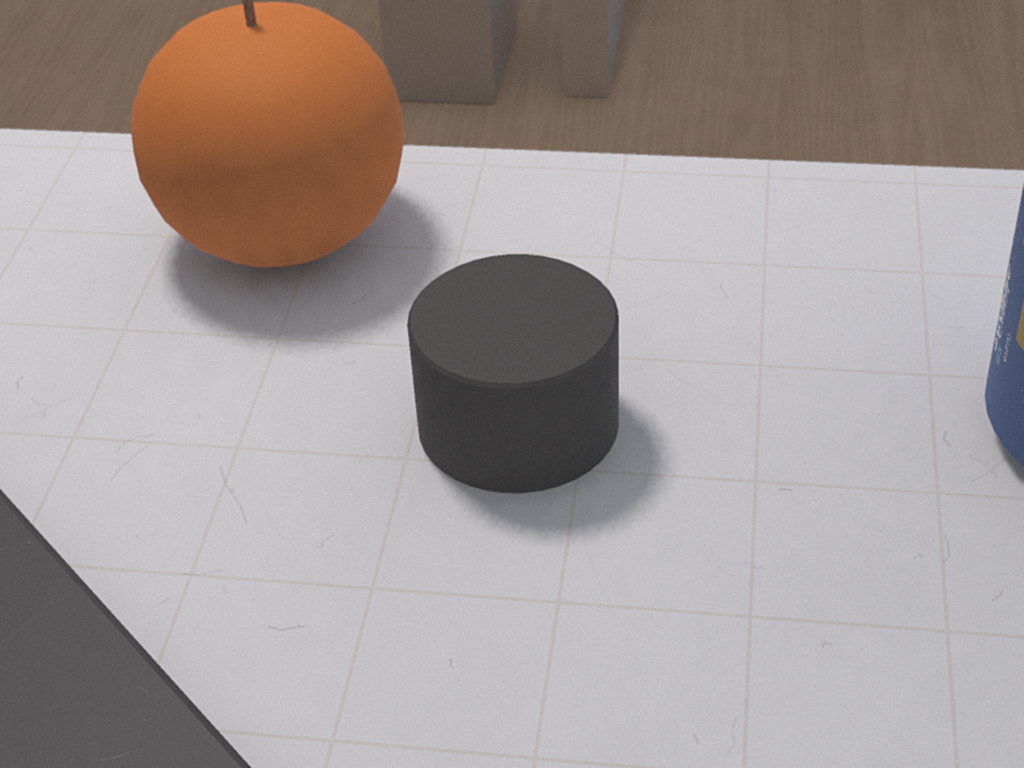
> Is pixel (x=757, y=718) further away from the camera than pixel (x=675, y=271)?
nope
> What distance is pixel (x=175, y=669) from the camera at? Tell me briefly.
The range from the camera to pixel (x=175, y=669) is 338 mm.
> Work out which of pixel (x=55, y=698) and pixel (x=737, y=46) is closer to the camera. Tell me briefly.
Looking at pixel (x=55, y=698) and pixel (x=737, y=46), what sits nearer the lens is pixel (x=55, y=698).
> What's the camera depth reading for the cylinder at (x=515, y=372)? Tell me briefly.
Measured from the camera, the cylinder at (x=515, y=372) is 352 mm away.
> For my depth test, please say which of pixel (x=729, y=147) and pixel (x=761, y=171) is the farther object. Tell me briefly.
Between pixel (x=729, y=147) and pixel (x=761, y=171), the one lying at greater depth is pixel (x=729, y=147).
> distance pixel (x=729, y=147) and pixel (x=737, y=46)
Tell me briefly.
In the real scene, pixel (x=729, y=147) and pixel (x=737, y=46) are separated by 213 mm, point to point.
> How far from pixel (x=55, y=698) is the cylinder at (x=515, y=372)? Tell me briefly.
The distance from the cylinder at (x=515, y=372) to pixel (x=55, y=698) is 110 mm.
